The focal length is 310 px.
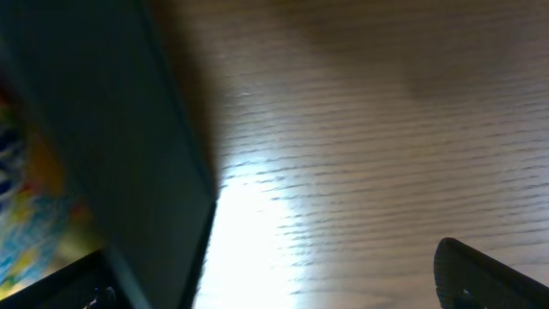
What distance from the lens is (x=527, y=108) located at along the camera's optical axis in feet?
0.48

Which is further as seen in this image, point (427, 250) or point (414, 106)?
point (427, 250)

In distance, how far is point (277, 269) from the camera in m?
0.17

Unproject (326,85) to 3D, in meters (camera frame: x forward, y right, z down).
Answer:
(0.139, 0.023, -0.031)

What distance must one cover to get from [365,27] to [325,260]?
122 millimetres

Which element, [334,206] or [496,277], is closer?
[496,277]

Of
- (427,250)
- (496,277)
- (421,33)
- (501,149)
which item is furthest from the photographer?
(427,250)

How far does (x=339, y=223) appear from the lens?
0.542 ft

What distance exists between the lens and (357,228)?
0.548ft

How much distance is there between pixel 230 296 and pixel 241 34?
0.14m

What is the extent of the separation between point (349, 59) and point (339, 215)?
0.08m

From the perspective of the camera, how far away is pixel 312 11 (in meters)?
0.13

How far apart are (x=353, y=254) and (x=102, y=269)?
0.13m

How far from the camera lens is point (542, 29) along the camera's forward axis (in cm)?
13.3

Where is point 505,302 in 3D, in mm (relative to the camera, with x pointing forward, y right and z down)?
(62, 47, 30)

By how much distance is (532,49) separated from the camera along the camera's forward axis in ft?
0.45

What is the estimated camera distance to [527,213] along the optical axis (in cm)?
16.8

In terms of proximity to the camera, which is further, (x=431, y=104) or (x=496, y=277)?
(x=431, y=104)

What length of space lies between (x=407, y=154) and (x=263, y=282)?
4.14 inches

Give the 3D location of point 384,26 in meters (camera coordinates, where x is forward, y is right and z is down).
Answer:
(0.131, 0.047, -0.055)

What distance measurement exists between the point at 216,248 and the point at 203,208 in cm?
3.4

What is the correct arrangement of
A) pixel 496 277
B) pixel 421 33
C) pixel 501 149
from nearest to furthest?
1. pixel 496 277
2. pixel 421 33
3. pixel 501 149

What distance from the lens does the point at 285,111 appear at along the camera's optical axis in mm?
143
